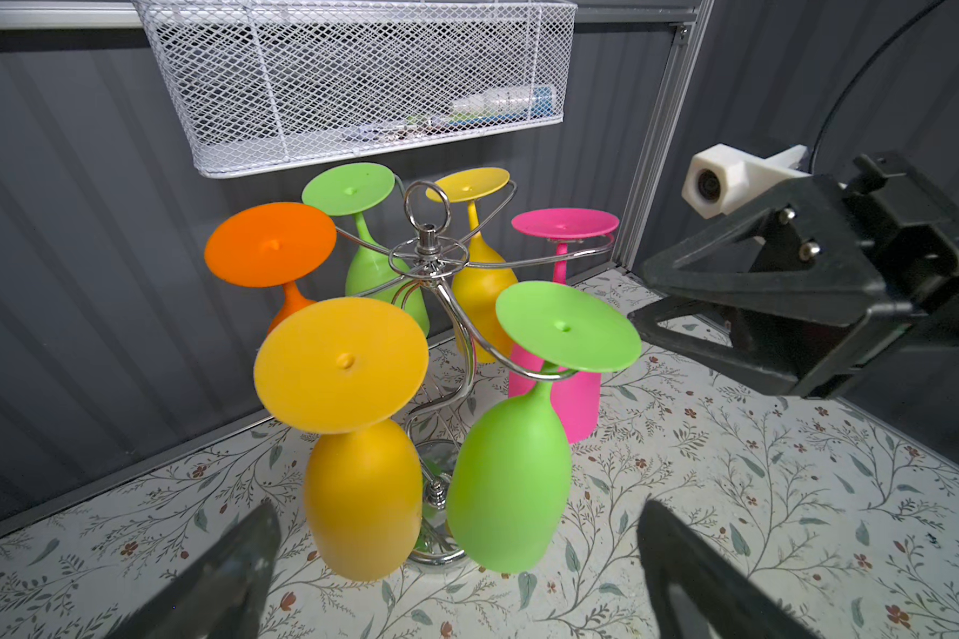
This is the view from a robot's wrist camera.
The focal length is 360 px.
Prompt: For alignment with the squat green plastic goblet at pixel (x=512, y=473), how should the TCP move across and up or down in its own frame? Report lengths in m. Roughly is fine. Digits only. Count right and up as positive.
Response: [0.03, -0.08]

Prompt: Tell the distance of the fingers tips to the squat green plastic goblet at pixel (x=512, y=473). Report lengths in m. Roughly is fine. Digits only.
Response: 0.12

